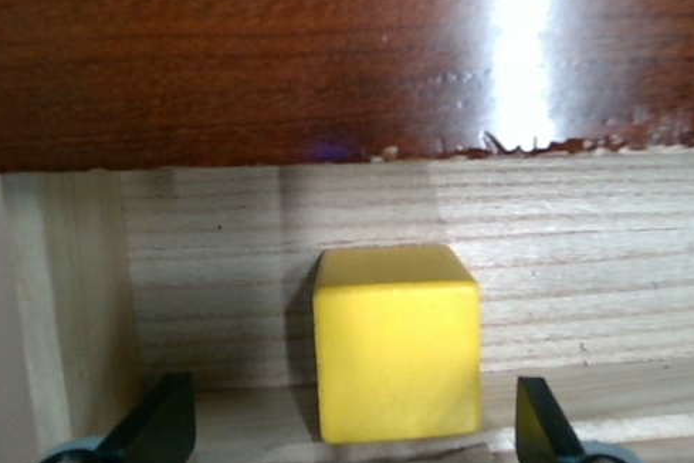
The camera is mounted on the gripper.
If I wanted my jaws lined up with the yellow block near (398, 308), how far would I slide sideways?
right 1cm
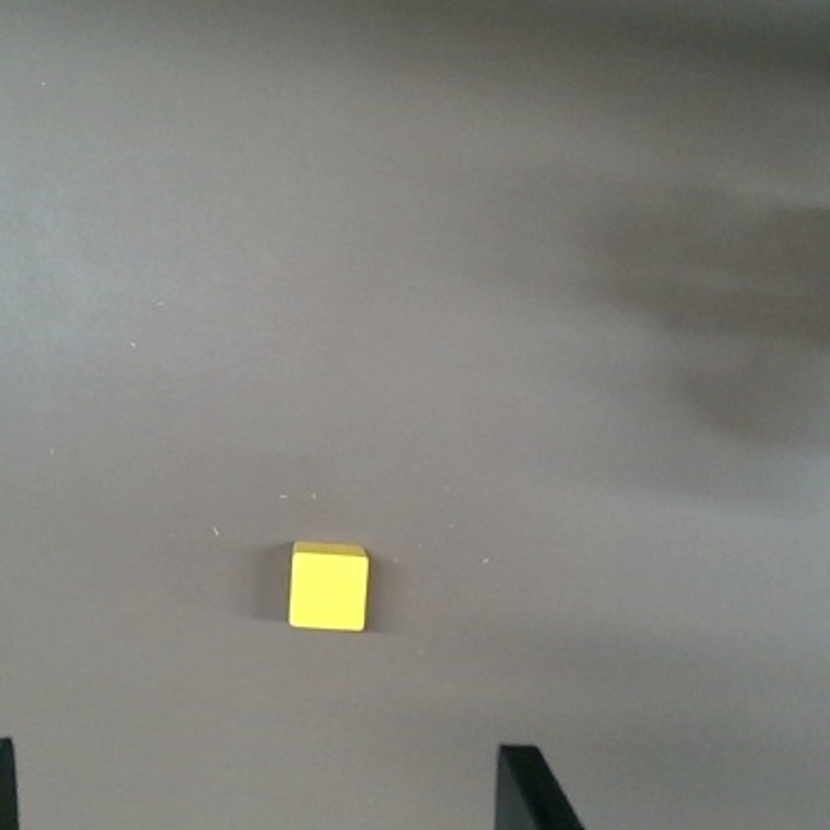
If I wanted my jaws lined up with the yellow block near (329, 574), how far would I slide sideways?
right 2cm
